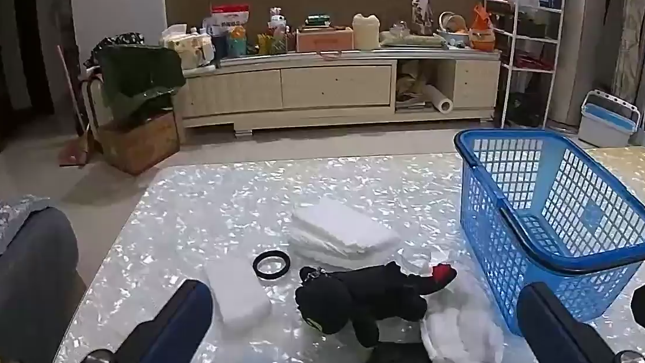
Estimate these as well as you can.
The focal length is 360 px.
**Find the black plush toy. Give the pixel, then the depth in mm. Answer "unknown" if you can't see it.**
(363,303), 329 mm

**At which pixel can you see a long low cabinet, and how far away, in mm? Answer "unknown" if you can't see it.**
(339,88), 1735 mm

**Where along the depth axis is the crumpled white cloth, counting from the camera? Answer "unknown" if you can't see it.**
303 mm.

